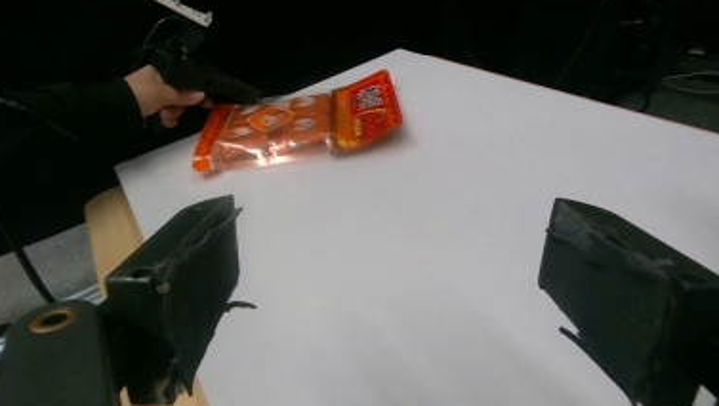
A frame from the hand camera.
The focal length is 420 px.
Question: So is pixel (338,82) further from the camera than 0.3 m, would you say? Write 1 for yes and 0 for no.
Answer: 1

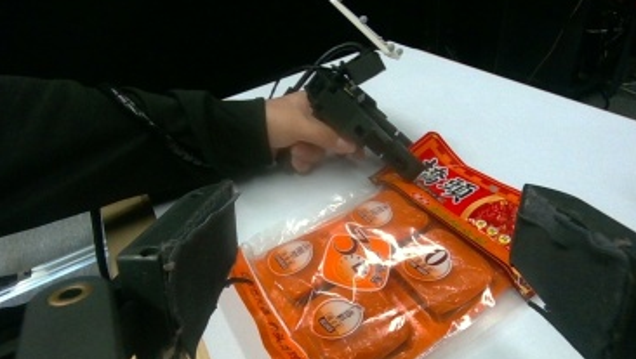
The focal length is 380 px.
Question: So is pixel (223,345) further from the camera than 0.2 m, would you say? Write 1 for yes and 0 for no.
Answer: 1

